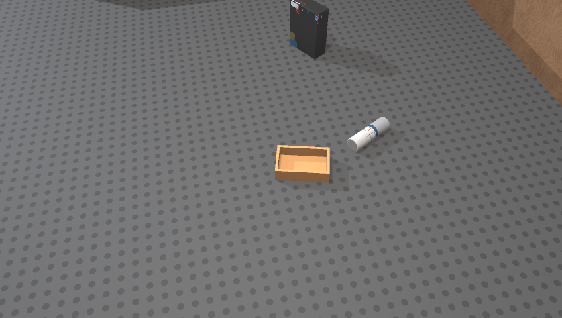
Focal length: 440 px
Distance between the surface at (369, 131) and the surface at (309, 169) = 0.107 metres
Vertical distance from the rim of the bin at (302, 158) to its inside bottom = 0.017 metres
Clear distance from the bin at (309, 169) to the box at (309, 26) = 0.223 metres
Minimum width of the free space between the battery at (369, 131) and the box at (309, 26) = 0.182 metres
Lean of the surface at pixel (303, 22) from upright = 0 degrees
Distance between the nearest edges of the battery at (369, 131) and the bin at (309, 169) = 0.034 metres
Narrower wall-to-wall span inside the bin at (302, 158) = 0.039 metres
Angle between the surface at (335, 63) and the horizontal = 0 degrees
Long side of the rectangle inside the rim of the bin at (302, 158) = 0.067 metres
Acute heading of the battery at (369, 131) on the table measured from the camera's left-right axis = 40 degrees
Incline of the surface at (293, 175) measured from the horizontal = 89 degrees
